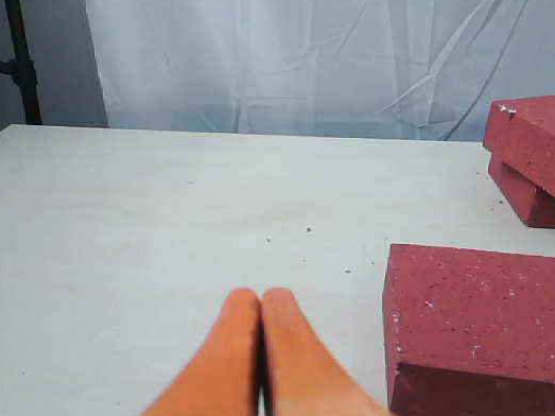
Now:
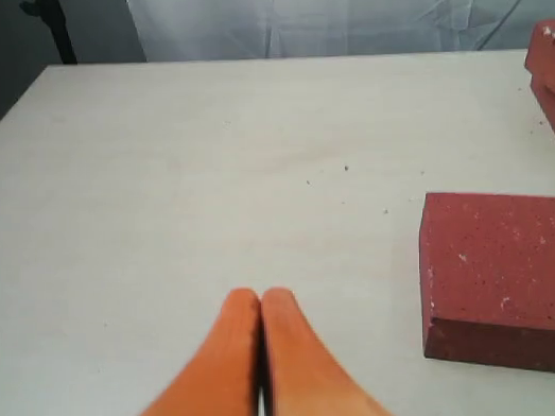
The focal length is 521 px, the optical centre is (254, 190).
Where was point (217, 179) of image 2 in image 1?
[171, 232]
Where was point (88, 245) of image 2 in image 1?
[17, 288]
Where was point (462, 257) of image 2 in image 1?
[429, 304]
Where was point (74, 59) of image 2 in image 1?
[39, 122]
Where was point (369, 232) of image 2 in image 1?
[330, 290]
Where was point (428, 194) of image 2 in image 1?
[392, 245]
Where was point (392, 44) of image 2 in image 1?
[356, 131]
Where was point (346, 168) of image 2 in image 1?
[308, 230]
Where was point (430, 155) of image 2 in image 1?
[393, 223]
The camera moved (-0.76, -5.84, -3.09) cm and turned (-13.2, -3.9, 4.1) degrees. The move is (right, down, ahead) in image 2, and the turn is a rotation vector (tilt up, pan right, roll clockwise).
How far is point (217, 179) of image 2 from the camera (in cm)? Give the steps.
Same point in image 1: (171, 232)
Lens distortion: small
Corrected for the turn = (171, 232) rotated by (13.2, 3.9, -4.1) degrees = (206, 116)
Disparity in y = 116 - 179 = -63 px
Pixels from centre = 116 - 190 = -74 px
Depth = (focal length · move down - pixels from centre · move ahead) / disparity = (521 · (-5.84) - (-74) · (-3.09)) / (-63) = (-3042.64 - 228.66) / (-63) = -3271.3 / (-63) = 51.9 cm
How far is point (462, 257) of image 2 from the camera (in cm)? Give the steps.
Same point in image 1: (429, 304)
Lens distortion: small
Corrected for the turn = (429, 304) rotated by (13.2, 3.9, -4.1) degrees = (469, 170)
Disparity in y = 170 - 257 = -87 px
Pixels from centre = 170 - 190 = -20 px
Depth = (focal length · move down - pixels from centre · move ahead) / disparity = (521 · (-5.84) - (-20) · (-3.09)) / (-87) = (-3042.64 - 61.8) / (-87) = -3104.44 / (-87) = 35.7 cm
